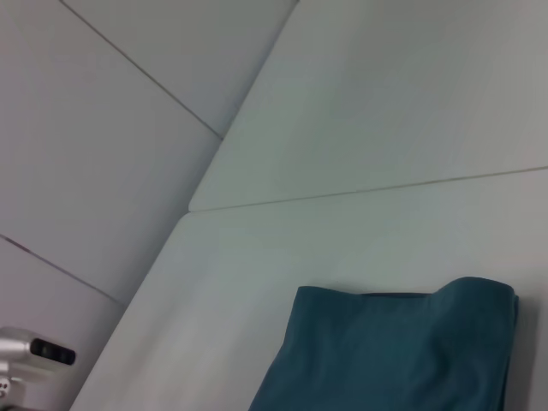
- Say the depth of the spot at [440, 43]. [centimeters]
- 71 centimeters.
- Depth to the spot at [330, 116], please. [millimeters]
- 806 millimeters.
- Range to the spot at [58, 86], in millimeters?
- 935 millimeters.
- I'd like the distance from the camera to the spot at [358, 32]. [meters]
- 0.91 meters.
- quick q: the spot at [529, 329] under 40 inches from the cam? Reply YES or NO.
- YES.
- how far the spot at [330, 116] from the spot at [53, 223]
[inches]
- 21 inches.
